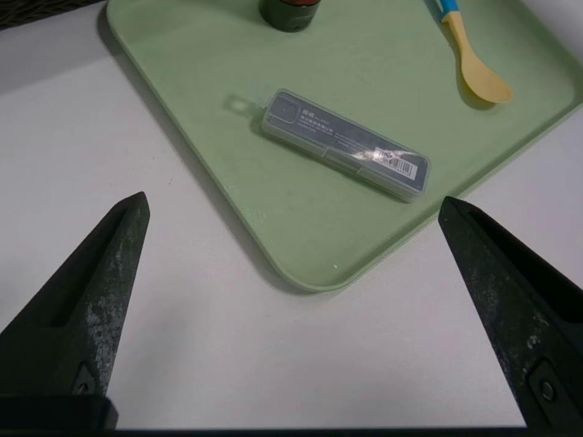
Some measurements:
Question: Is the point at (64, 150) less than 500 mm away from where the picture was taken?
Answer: Yep

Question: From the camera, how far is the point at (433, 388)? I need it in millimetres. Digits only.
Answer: 248

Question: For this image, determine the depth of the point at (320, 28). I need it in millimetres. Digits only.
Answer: 337

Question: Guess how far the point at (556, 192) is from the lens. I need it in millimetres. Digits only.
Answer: 342

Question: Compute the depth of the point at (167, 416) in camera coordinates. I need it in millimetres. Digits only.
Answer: 201

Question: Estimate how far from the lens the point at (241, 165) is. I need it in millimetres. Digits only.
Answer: 267

